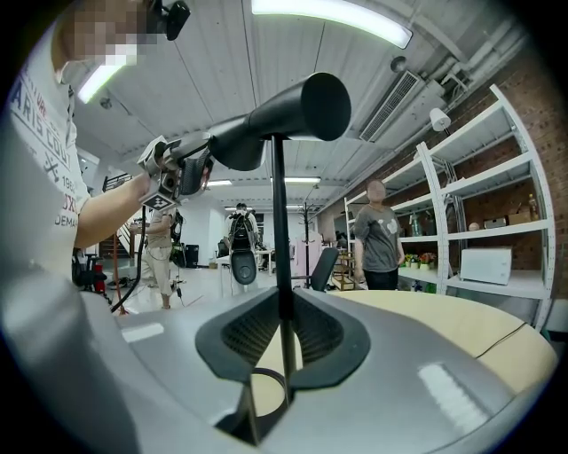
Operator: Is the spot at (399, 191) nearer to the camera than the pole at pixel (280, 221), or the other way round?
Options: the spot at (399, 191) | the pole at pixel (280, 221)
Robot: the pole at pixel (280, 221)
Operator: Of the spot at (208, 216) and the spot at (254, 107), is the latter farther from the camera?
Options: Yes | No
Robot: No
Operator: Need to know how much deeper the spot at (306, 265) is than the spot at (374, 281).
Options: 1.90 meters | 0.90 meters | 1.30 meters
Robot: 1.30 meters
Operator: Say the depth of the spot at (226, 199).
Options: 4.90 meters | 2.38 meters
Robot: 4.90 meters
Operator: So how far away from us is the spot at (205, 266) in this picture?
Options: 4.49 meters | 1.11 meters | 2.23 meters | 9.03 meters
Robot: 4.49 meters
